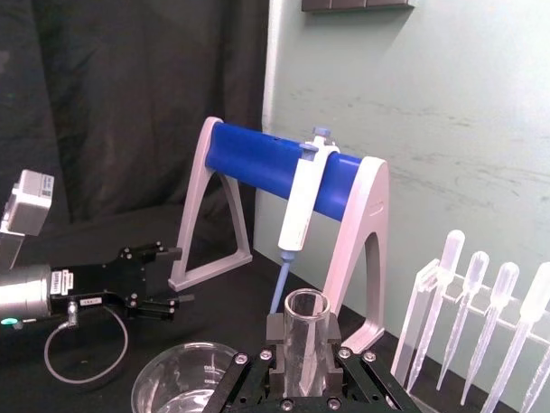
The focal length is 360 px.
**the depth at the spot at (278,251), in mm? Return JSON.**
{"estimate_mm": 1128}

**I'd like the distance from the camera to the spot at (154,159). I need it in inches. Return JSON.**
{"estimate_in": 33.3}

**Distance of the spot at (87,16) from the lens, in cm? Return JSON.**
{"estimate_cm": 65.9}

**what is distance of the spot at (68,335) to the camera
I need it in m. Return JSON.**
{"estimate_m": 0.475}

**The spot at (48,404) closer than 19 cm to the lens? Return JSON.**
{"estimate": false}

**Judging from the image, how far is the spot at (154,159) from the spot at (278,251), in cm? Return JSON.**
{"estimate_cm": 48.3}

